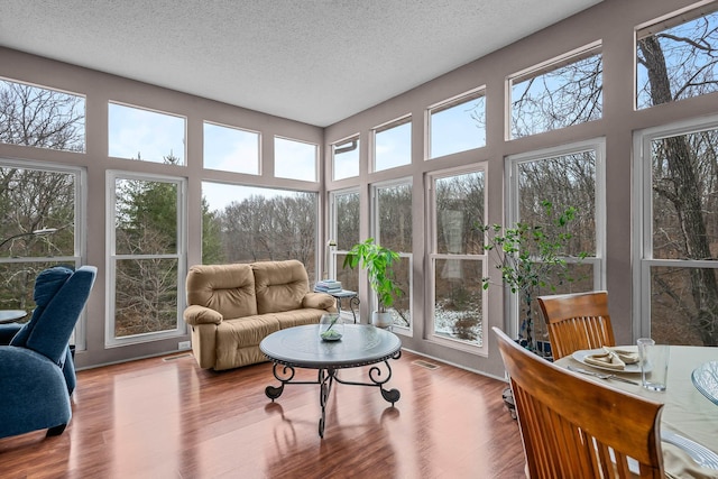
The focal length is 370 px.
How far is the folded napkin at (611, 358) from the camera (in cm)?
139.2
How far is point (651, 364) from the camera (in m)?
1.175
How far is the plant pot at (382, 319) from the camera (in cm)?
446.1
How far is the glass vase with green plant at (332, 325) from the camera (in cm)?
296.9
